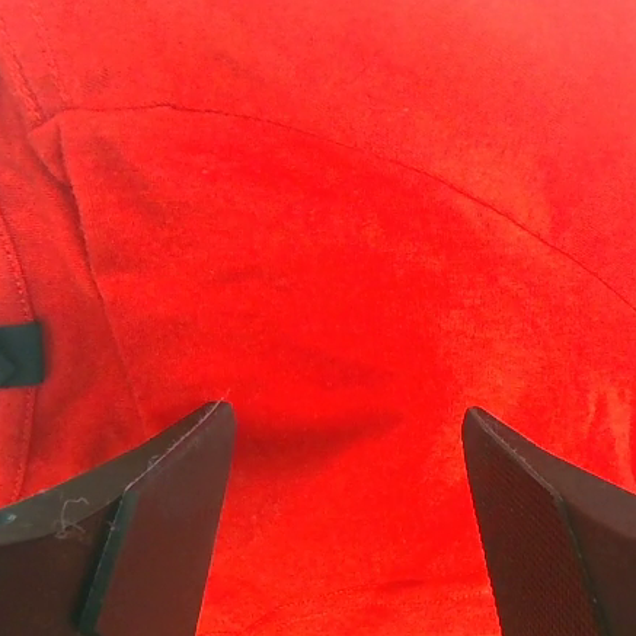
Does the red cloth at (351,217) appear to the left or to the right of the small black label at (8,351) in the frame?
[A] left
[B] right
Answer: B
Should the small black label at (8,351) go down or up in the frame in order to reach the red cloth at (351,217)?
[A] down
[B] up
Answer: B
